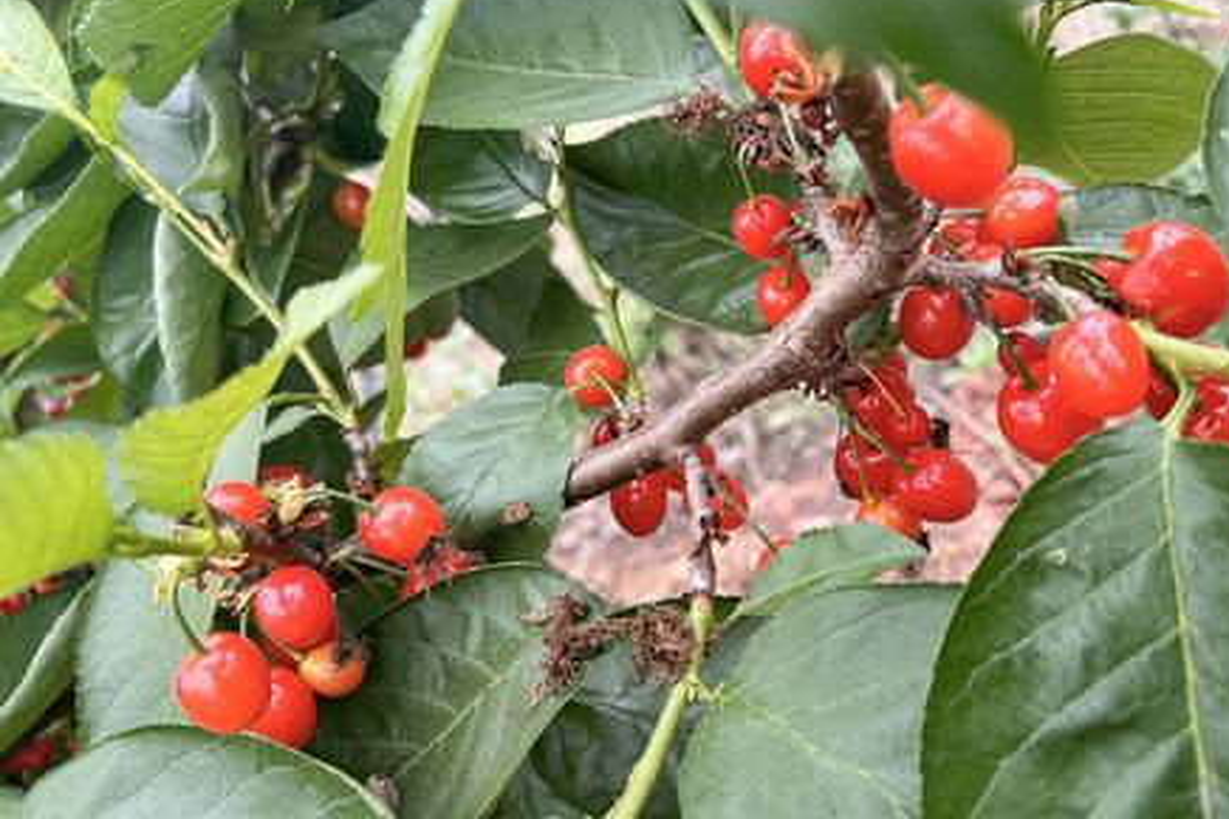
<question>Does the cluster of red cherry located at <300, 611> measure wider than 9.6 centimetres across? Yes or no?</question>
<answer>no</answer>
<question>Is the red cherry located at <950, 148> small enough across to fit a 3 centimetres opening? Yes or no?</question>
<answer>yes</answer>
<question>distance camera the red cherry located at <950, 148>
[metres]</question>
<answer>about 0.281 metres</answer>
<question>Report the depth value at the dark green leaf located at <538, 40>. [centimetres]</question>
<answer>about 41.7 centimetres</answer>
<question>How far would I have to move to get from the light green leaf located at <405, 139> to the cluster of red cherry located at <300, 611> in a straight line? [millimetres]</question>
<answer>about 130 millimetres</answer>
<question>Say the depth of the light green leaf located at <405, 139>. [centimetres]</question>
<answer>about 26.8 centimetres</answer>
